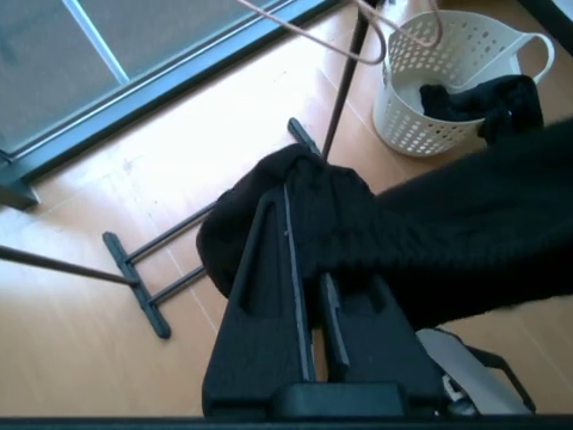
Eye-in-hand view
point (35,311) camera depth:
1.2 m
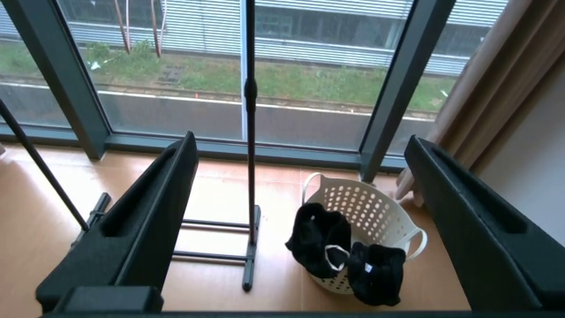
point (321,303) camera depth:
1.1 m
